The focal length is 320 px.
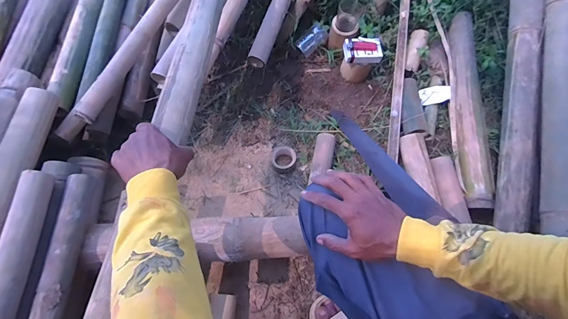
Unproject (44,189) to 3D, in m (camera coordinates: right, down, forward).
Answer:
(-0.437, 0.055, 0.587)

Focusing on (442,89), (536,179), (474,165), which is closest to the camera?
(536,179)

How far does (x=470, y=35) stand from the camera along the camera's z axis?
959mm

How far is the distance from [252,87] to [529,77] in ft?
2.294

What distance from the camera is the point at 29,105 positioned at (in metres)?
0.637

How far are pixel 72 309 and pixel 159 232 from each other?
42.5 cm

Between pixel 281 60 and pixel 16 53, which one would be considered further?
pixel 281 60

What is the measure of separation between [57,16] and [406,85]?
37.28 inches

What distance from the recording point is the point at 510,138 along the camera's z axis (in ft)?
2.461

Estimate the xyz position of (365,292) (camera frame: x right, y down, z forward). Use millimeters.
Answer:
(119, 195, 473)

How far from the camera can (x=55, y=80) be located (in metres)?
0.761

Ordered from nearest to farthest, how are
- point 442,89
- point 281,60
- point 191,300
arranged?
point 191,300, point 442,89, point 281,60

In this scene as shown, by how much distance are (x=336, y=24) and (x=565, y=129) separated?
605mm

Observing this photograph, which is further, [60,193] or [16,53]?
[16,53]

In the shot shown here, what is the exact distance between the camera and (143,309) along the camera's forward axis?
26.7 centimetres

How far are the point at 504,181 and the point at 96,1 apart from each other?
1112mm

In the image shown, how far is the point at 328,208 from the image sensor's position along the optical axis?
472 mm

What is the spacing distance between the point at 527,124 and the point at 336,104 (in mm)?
470

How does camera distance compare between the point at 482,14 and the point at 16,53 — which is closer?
the point at 16,53

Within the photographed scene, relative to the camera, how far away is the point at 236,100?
3.153 feet

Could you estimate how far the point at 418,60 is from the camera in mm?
933

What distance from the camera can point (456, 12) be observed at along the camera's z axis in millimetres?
967

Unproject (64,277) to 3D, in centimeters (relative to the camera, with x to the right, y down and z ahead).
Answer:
(-38.9, 20.9, 57.0)
